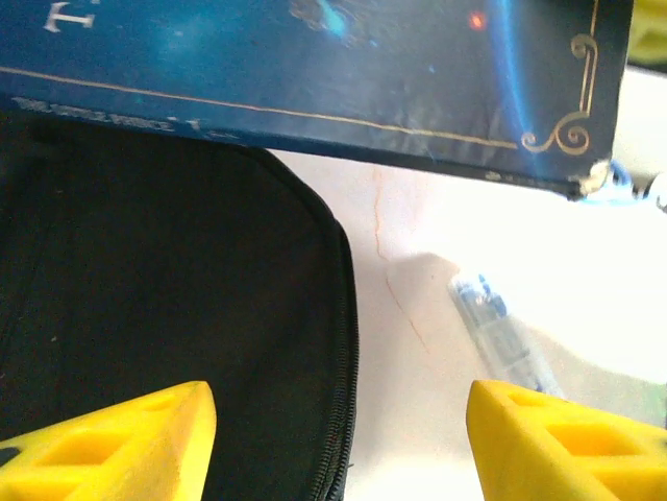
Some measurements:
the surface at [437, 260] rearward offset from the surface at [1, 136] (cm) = 13.9
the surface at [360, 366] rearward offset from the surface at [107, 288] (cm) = 7.8
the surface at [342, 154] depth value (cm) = 11.7
